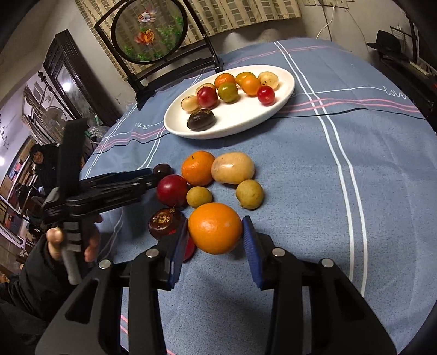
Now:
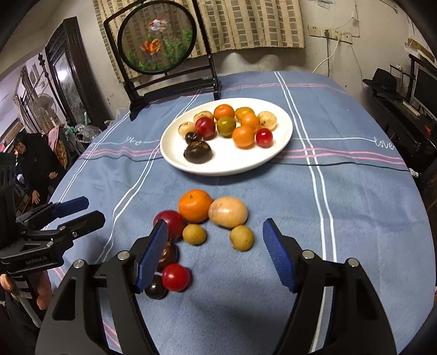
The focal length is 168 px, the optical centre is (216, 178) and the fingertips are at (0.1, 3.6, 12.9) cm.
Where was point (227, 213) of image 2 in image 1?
[230, 168]
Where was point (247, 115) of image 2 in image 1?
[247, 78]
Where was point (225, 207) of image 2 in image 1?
[228, 162]
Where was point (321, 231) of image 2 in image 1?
[341, 180]
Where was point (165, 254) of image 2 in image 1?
[168, 221]
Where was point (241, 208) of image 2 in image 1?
[245, 160]
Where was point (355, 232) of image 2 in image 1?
[380, 179]
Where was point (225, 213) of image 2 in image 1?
[228, 168]
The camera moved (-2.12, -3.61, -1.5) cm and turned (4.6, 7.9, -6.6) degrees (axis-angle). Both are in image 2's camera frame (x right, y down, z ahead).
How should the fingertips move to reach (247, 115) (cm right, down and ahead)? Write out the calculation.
Same point in image 1: (247, 78)
Lens distortion: too large to triangulate
Depth ~ 30.0 cm
Right of the camera ~ 5.9 cm
Down from the camera ~ -11.9 cm
Offset = (right, down, depth) - fingertips = (5.9, -11.9, 30.0) - (0.1, 3.6, 12.9) = (5.8, -15.5, 17.1) cm
Is that point where the fingertips would close? no
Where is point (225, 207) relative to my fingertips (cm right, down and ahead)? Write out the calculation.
Same point in image 1: (228, 162)
Lens distortion: small
With the camera's turn undone = (228, 162) rotated by (-4.6, -7.9, 6.6) degrees = (206, 176)
Parallax in y = 176 - 207 = -31 px
Pixels from centre = 176 - 178 = -2 px
Depth = (focal length * move down - pixels from centre * move ahead) / parallax = (168 * (-3.61) - (-2) * (-1.5)) / (-31) = (-606.48 - 3) / (-31) = -609.48 / (-31) = 19.7 cm
Right of the camera = (x - centre x) * depth / focal length = (225 - 216) * 19.7 / 168 = 1.1 cm
Down from the camera = (y - centre y) * depth / focal length = (207 - 178) * 19.7 / 168 = 3.4 cm
Offset = (right, down, depth) - fingertips = (1.1, 3.4, 19.7) - (0.1, 3.6, 12.9) = (1.0, -0.2, 6.8) cm
Is that point where the fingertips would close? no
